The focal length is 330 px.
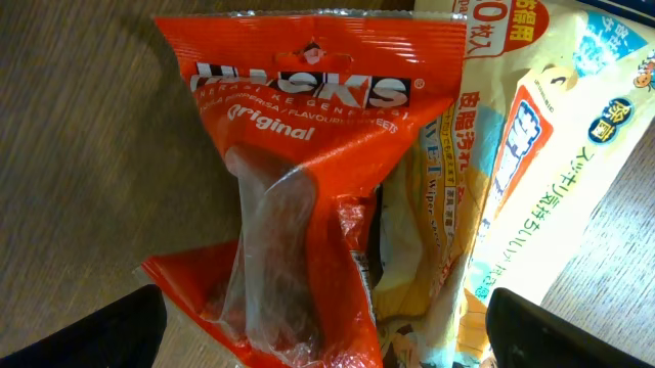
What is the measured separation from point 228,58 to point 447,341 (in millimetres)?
131

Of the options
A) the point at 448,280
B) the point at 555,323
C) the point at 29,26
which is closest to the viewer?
the point at 555,323

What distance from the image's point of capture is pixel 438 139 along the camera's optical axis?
0.129m

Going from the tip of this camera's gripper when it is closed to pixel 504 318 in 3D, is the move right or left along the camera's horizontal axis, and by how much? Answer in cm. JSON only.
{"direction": "right", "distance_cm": 4.7}

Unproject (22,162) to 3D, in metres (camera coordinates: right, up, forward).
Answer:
(-0.145, 0.010, 0.157)

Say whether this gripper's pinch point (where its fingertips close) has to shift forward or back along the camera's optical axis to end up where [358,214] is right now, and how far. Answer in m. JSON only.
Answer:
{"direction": "forward", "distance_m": 0.024}

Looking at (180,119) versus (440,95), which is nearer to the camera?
(440,95)

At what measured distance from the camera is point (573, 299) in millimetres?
185

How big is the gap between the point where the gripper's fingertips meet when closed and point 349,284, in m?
0.019

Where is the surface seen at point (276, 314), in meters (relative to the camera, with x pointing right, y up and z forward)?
(-0.016, -0.045, 0.114)

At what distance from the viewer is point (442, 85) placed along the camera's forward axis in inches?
4.67

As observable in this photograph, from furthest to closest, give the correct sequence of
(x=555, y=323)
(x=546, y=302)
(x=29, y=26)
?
(x=546, y=302), (x=29, y=26), (x=555, y=323)

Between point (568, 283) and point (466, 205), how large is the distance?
116mm

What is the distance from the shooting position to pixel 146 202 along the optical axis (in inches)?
6.43

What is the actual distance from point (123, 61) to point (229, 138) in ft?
0.272

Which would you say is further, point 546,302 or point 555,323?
point 546,302

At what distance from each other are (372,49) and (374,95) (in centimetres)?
1.6

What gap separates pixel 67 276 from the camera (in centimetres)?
16.5

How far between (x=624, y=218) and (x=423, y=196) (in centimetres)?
13.4

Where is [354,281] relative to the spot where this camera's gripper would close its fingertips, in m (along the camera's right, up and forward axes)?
(0.010, 0.002, 0.017)

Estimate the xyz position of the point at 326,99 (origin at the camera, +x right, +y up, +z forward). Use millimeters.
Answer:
(1, 30, 121)

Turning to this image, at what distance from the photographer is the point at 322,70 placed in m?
0.121

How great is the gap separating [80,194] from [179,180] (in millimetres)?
49

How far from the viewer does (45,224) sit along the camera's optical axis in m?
0.162

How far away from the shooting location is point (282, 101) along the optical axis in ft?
0.396

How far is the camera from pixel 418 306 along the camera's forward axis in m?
0.131

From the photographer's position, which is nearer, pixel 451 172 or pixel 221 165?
pixel 451 172
